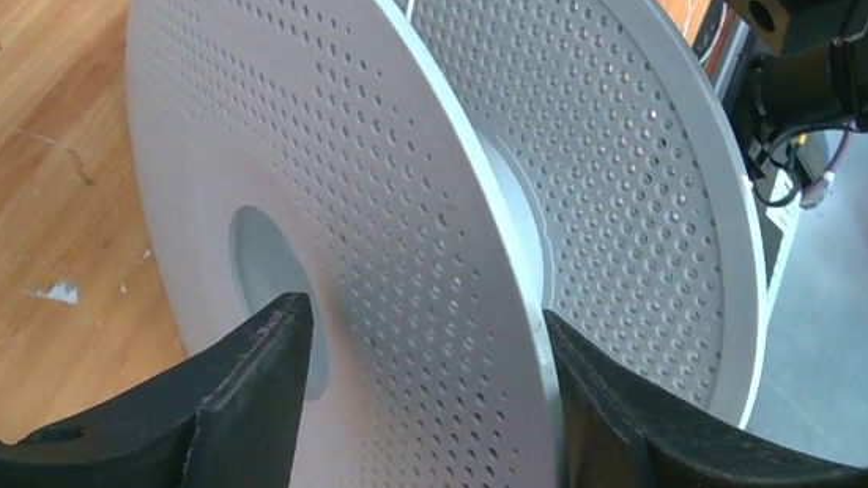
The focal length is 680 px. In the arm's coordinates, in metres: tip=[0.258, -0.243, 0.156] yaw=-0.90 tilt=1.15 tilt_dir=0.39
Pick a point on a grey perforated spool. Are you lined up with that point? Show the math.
Grey perforated spool: at (544, 27)
Going straight down, the gripper lands at: (223, 332)
Offset right in the picture ≈ 0.021 m
Offset up in the picture ≈ 0.066 m
Picture right, in the arm's axes = (cos(yaw), sin(yaw)) = (cos(-0.90), sin(-0.90)) = (0.622, -0.783)
Picture up, in the arm's axes = (-sin(yaw), cos(yaw)) = (0.783, 0.622)
Move = offset right × picture right + offset up × picture up = 0.021 × (0.622, -0.783) + 0.066 × (0.783, 0.622) = (0.065, 0.025) m
Target = tip + move = (0.258, -0.243) + (0.065, 0.025) = (0.323, -0.218) m
Length of the move = √(0.065² + 0.025²) = 0.070 m
Lined up (within 0.02 m)? 0.070 ≥ 0.02, so no
